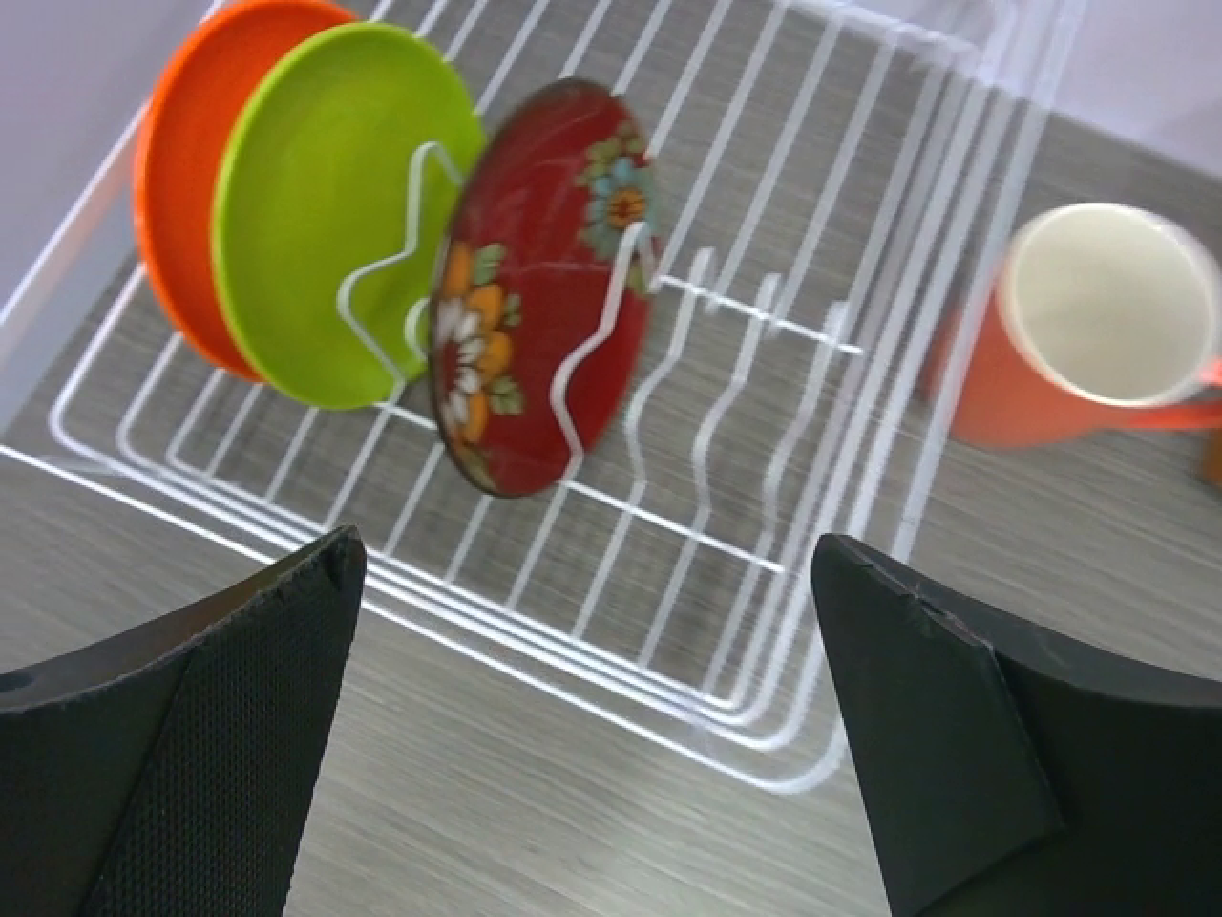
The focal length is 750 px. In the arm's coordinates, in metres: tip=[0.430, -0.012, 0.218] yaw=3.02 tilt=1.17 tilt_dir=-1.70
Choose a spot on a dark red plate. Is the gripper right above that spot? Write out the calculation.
Dark red plate: pixel (562, 180)
Where the gripper would land: (589, 631)
Gap right in the picture ≈ -0.012 m
Gap up in the picture ≈ 0.159 m
Picture right, in the arm's axes = (cos(yaw), sin(yaw)) = (cos(3.02), sin(3.02)) = (-0.993, 0.121)
Picture up, in the arm's axes = (-sin(yaw), cos(yaw)) = (-0.121, -0.993)
Move = gap right * picture right + gap up * picture up = -0.012 * (-0.993, 0.121) + 0.159 * (-0.121, -0.993) = (-0.007, -0.159) m
New position = tip + move = (0.430, -0.012) + (-0.007, -0.159) = (0.423, -0.171) m
Distance to move = sqrt((-0.007)^2 + (-0.159)^2) = 0.159 m
Lined up (within 0.02 m)? 0.159 >= 0.02, so no
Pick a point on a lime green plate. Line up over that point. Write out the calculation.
Lime green plate: pixel (312, 182)
Where the gripper would land: (589, 631)
Gap right in the picture ≈ -0.103 m
Gap up in the picture ≈ 0.152 m
Picture right, in the arm's axes = (cos(yaw), sin(yaw)) = (cos(3.02), sin(3.02)) = (-0.993, 0.121)
Picture up, in the arm's axes = (-sin(yaw), cos(yaw)) = (-0.121, -0.993)
Move = gap right * picture right + gap up * picture up = -0.103 * (-0.993, 0.121) + 0.152 * (-0.121, -0.993) = (0.084, -0.163) m
New position = tip + move = (0.430, -0.012) + (0.084, -0.163) = (0.514, -0.175) m
Distance to move = sqrt(0.084^2 + (-0.163)^2) = 0.183 m
Lined up before the move (within 0.02 m)? 0.183 >= 0.02, so no
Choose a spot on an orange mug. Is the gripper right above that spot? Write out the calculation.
Orange mug: pixel (1100, 329)
Where the gripper would land: (589, 631)
Gap right in the picture ≈ 0.219 m
Gap up in the picture ≈ 0.121 m
Picture right, in the arm's axes = (cos(yaw), sin(yaw)) = (cos(3.02), sin(3.02)) = (-0.993, 0.121)
Picture up, in the arm's axes = (-sin(yaw), cos(yaw)) = (-0.121, -0.993)
Move = gap right * picture right + gap up * picture up = 0.219 * (-0.993, 0.121) + 0.121 * (-0.121, -0.993) = (-0.232, -0.094) m
New position = tip + move = (0.430, -0.012) + (-0.232, -0.094) = (0.198, -0.106) m
Distance to move = sqrt((-0.232)^2 + (-0.094)^2) = 0.250 m
Lined up (within 0.02 m)? 0.250 >= 0.02, so no
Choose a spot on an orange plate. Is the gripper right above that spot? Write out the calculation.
Orange plate: pixel (205, 85)
Where the gripper would land: (589, 631)
Gap right in the picture ≈ -0.129 m
Gap up in the picture ≈ 0.166 m
Picture right, in the arm's axes = (cos(yaw), sin(yaw)) = (cos(3.02), sin(3.02)) = (-0.993, 0.121)
Picture up, in the arm's axes = (-sin(yaw), cos(yaw)) = (-0.121, -0.993)
Move = gap right * picture right + gap up * picture up = -0.129 * (-0.993, 0.121) + 0.166 * (-0.121, -0.993) = (0.108, -0.180) m
New position = tip + move = (0.430, -0.012) + (0.108, -0.180) = (0.538, -0.192) m
Distance to move = sqrt(0.108^2 + (-0.180)^2) = 0.210 m
Lined up (within 0.02 m)? 0.210 >= 0.02, so no
